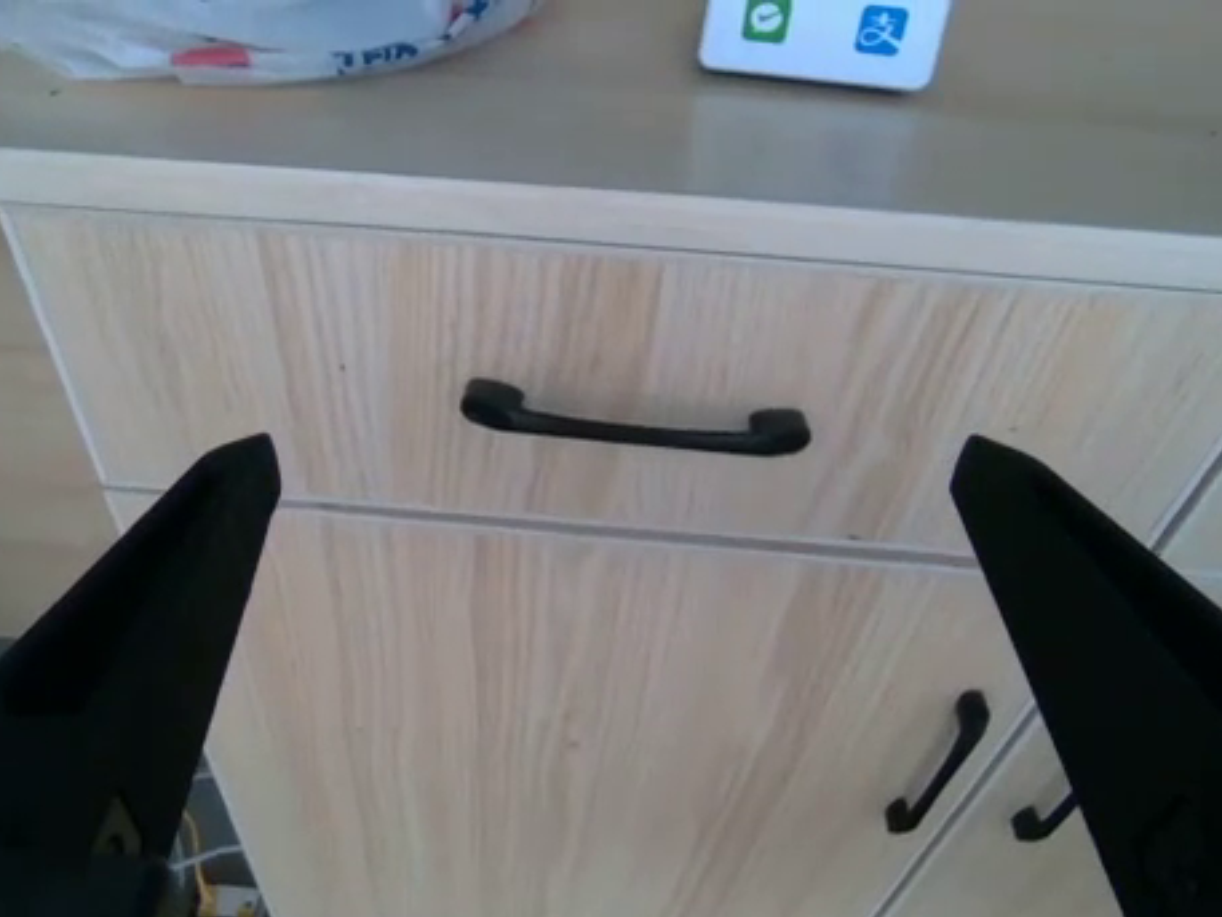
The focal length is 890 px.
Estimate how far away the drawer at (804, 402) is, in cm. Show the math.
Physical span ≈ 43.4 cm
Endpoints: (58, 347), (1221, 433)
Span in the image = √((1221 − 58)² + (433 − 347)²) = 1166 px
Depth = focal length × physical span ÷ span in the image = 890 × 43.4 ÷ 1166 = 33.1 cm
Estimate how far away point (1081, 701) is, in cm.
10.1
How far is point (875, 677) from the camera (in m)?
0.434
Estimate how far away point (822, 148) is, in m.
0.317
